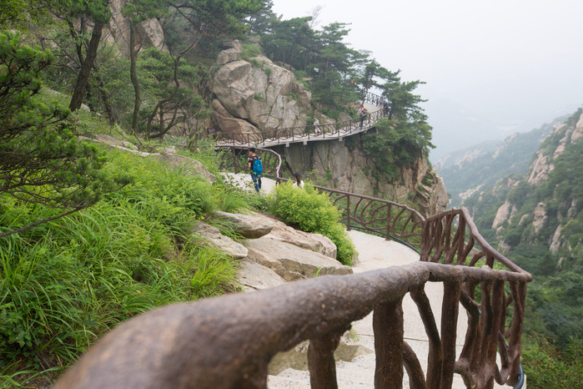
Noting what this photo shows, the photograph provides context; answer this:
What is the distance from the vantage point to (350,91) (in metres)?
30.3

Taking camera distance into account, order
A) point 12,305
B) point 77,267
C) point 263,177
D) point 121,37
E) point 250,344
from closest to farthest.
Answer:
point 250,344 < point 12,305 < point 77,267 < point 263,177 < point 121,37

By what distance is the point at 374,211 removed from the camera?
10.4 m

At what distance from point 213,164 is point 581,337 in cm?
1279

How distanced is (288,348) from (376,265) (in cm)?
777

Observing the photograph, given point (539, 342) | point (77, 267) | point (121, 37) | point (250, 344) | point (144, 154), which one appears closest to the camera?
point (250, 344)

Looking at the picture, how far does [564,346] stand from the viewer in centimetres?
1091

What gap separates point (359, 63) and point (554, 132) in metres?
46.8

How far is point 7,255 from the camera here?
216cm

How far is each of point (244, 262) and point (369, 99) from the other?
33.7m

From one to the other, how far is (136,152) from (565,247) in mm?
36636

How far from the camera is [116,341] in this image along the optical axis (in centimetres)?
41

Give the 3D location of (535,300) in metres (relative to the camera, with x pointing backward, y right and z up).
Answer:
(-13.34, 9.55, -4.14)

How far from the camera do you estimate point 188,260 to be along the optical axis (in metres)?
3.08

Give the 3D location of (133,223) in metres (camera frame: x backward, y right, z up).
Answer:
(-3.07, -1.42, -0.26)

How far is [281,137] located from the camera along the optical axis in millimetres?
25516

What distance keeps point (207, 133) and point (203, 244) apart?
19.0m

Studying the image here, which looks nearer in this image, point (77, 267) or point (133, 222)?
point (77, 267)

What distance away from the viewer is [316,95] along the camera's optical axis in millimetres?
28562

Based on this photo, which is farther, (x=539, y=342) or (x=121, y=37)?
(x=121, y=37)

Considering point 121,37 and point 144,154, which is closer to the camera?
point 144,154

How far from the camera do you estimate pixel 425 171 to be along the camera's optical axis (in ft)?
96.8

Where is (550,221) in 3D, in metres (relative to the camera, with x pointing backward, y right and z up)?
(-36.75, 28.02, -2.93)
